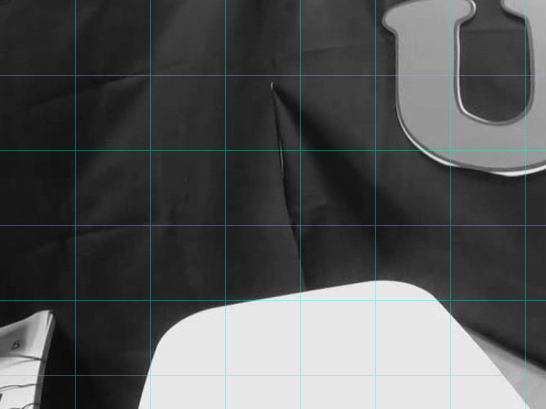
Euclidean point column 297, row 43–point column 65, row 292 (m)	0.751
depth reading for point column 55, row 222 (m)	0.690
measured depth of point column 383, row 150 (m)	0.510
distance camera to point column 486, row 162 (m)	0.366
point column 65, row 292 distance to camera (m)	0.720
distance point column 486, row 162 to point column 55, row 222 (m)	0.790
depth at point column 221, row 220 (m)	0.730
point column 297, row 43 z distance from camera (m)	0.618
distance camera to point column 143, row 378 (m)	0.779
